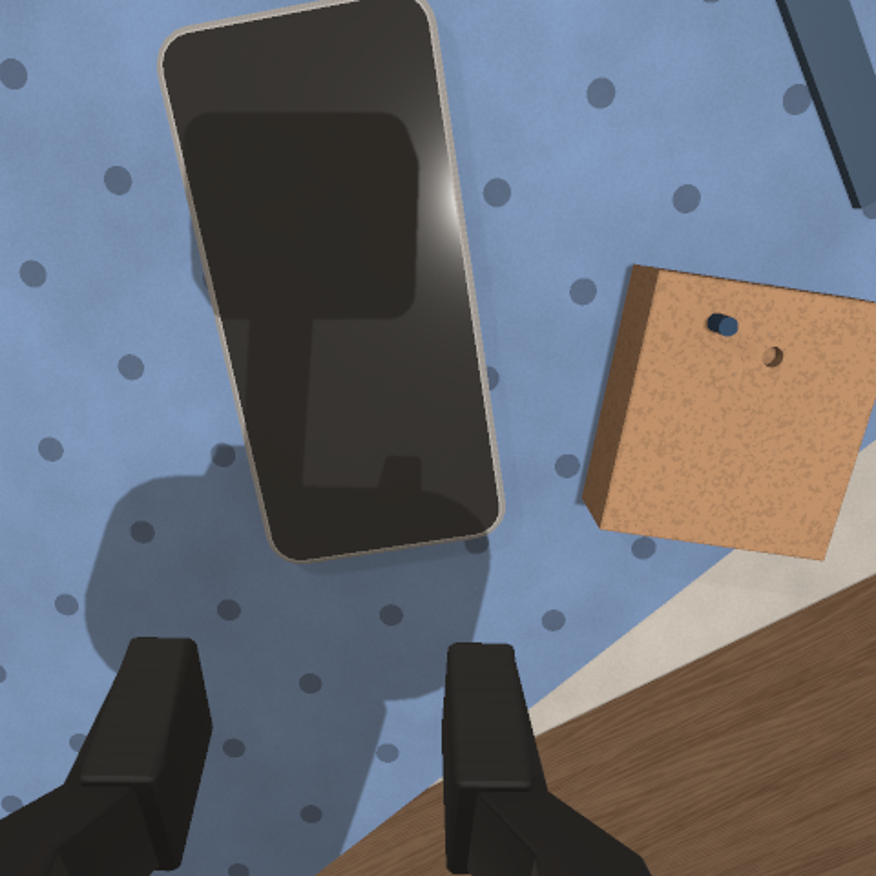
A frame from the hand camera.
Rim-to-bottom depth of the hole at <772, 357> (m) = 0.004
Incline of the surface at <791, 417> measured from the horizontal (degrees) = 0
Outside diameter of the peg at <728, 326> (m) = 0.005
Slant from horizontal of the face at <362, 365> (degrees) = 0
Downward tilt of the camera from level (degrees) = 74
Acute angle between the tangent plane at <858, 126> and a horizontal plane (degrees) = 0
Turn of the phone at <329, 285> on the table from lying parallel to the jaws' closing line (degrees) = 79
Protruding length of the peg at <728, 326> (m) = 0.008
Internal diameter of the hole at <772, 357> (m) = 0.005
